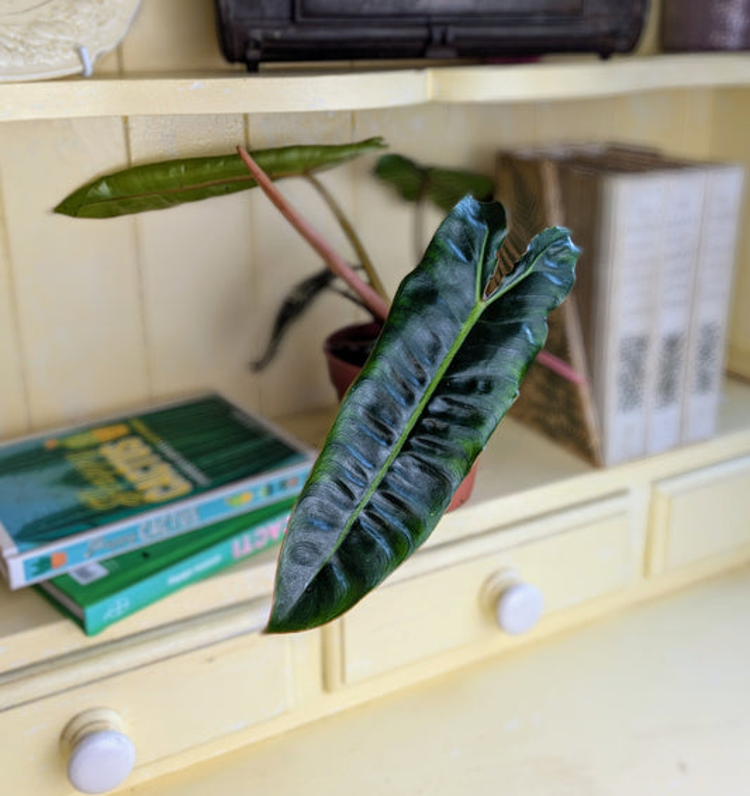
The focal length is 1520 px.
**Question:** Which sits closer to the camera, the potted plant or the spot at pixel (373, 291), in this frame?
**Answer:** the potted plant

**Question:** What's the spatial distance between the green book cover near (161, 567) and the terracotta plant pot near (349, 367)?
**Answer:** 20.4 cm

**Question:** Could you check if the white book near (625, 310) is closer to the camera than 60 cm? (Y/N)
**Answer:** N

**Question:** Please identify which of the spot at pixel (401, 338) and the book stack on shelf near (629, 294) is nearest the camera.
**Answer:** the spot at pixel (401, 338)

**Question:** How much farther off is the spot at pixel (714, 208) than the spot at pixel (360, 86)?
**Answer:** 16.5 cm

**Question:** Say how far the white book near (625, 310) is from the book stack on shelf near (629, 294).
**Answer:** 1.3 cm

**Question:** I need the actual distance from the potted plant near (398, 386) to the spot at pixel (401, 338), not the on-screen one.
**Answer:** 2.8 cm

